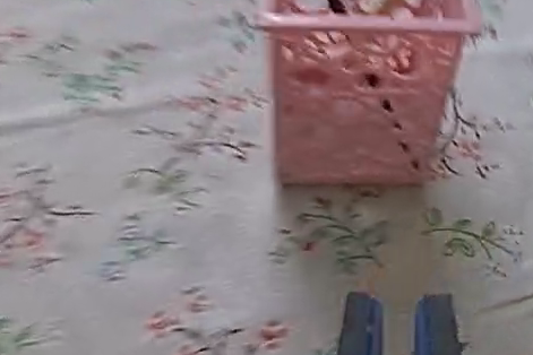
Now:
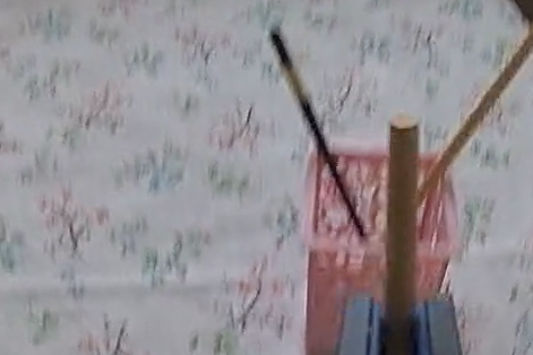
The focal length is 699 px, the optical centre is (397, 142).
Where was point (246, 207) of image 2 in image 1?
[197, 9]
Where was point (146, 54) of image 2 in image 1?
out of view
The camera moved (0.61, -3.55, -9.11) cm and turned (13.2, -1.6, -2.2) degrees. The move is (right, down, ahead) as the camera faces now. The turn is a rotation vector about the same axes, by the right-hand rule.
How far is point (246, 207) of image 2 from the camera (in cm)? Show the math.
Match in image 1: (197, 9)
Lens distortion: too large to triangulate
Depth: about 46.0 cm
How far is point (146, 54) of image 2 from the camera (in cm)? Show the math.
Match in image 1: out of view, so can't triangulate
Depth: about 56.5 cm
